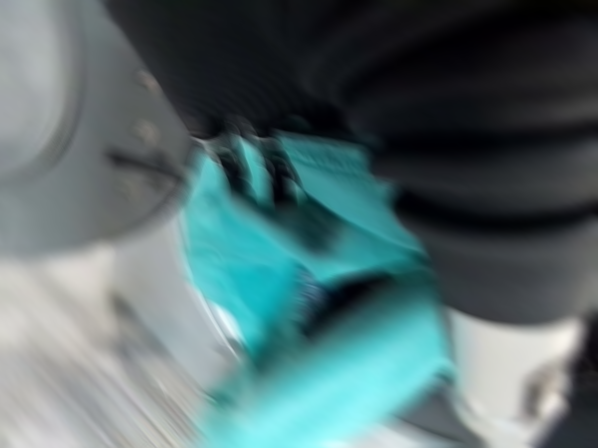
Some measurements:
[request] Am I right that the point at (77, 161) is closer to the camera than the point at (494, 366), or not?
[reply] no
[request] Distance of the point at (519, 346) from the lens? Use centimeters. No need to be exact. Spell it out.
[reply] eight centimetres
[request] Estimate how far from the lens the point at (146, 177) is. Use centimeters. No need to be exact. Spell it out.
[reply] nineteen centimetres
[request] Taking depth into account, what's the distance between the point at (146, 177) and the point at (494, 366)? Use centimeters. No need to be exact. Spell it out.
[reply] twenty-one centimetres
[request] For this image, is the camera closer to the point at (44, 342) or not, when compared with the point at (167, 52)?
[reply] no
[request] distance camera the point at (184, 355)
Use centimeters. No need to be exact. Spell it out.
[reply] thirty-four centimetres
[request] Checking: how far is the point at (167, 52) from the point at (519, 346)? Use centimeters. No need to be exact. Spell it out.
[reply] twelve centimetres
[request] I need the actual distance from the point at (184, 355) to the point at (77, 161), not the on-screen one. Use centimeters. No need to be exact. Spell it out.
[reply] twenty-four centimetres
